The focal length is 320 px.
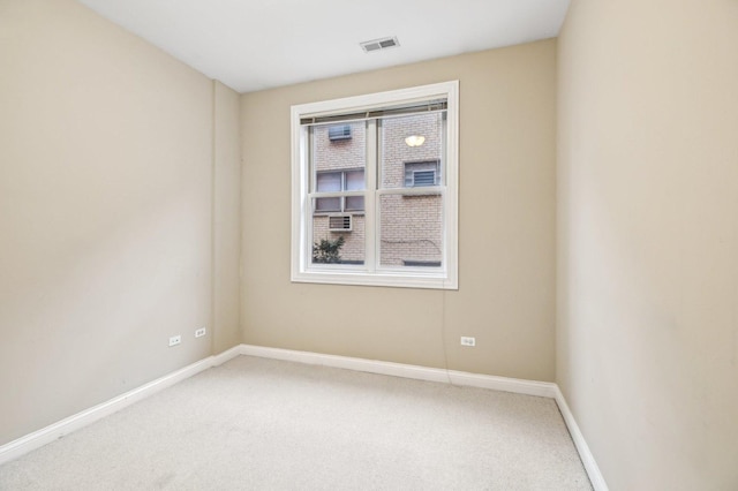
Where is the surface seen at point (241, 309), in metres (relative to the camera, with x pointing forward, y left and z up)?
(3.69, 1.46, -0.73)

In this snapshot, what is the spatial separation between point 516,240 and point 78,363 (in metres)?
3.42

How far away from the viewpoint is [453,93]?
2887 mm

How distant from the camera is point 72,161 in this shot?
2.20 metres

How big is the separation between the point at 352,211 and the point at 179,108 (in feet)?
6.15

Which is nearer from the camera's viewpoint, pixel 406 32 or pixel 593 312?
pixel 593 312

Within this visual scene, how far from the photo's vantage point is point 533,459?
1908mm

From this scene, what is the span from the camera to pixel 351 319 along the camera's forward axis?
328 centimetres

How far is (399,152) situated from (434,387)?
2251mm

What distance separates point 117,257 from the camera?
97.3 inches

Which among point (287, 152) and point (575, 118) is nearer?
point (575, 118)

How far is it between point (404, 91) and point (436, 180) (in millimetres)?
887

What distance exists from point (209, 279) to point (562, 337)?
10.8 feet

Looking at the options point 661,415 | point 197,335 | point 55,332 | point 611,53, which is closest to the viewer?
point 661,415

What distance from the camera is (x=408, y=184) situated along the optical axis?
3.22m

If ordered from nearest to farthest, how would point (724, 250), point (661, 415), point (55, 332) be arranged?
point (724, 250)
point (661, 415)
point (55, 332)

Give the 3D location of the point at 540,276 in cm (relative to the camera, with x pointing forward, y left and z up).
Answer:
(270, -143, -26)

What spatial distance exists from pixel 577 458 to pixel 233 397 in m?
2.47

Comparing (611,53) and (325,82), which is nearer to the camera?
(611,53)

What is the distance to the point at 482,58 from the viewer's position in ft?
9.26

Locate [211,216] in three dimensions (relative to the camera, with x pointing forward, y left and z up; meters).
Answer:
(3.34, 1.64, 0.31)

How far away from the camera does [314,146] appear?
11.7 ft

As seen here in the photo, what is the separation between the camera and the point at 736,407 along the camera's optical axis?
773mm
